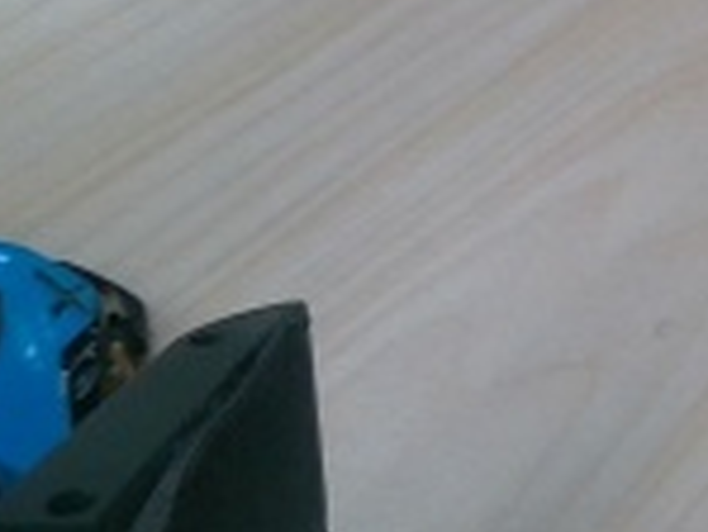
Distance from camera to the spot at 306,106: does it exceed 30 centimetres? (Y/N) N
Distance from camera to the spot at 491,11: does it exceed 43 centimetres? (Y/N) N
Distance from camera to the spot at 487,54: does it exceed 12 centimetres? (Y/N) Y
Distance from camera to the spot at 458,510: does it exceed 10 centimetres? (Y/N) Y
Distance from camera to the spot at 596,163: does it exceed 40 centimetres? (Y/N) N
Distance from camera to the spot at 296,482: does it exceed 4 centimetres? (Y/N) Y
Work out how far the spot at 639,59 is from the camera's viewpoint. I'd say 20.0 centimetres.
What's the straight distance from the spot at 306,106 over to the spot at 487,54? Around 3.6 centimetres, point to point.
